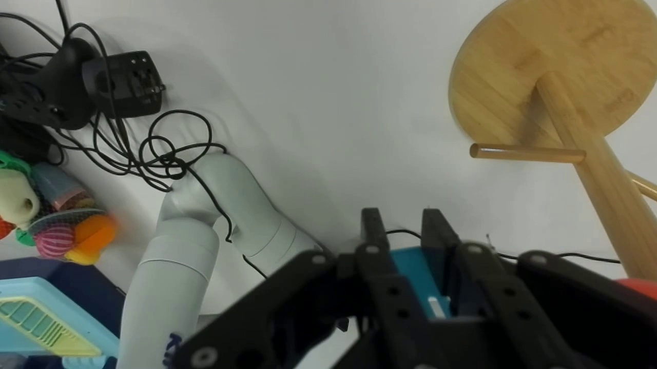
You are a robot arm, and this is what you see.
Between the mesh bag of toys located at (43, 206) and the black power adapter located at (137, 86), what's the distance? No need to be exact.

283mm.

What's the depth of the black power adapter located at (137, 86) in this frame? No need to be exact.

381mm.

